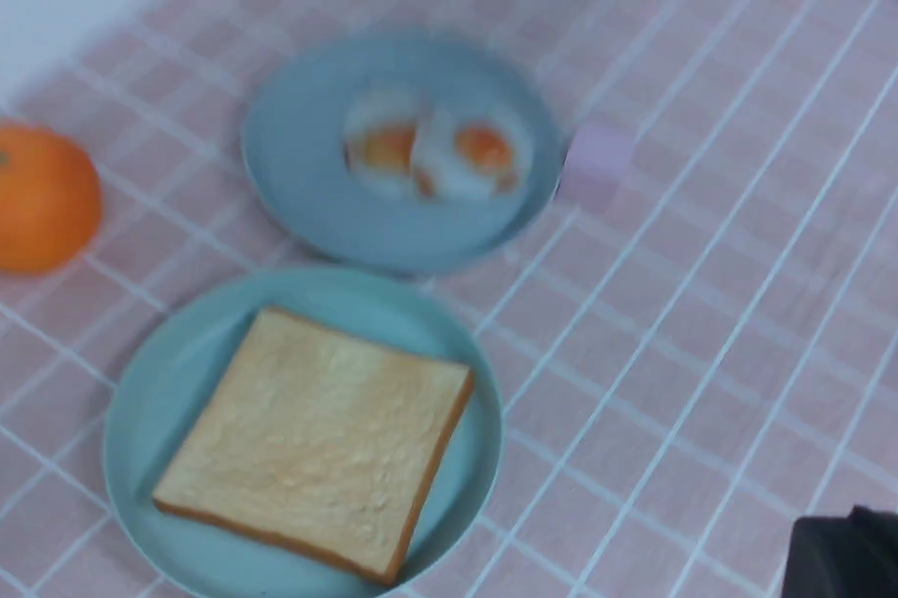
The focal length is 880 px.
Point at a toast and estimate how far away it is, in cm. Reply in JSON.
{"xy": [303, 466], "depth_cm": 41.0}
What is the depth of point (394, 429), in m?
0.43
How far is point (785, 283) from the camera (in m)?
0.54
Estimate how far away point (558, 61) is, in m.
0.62
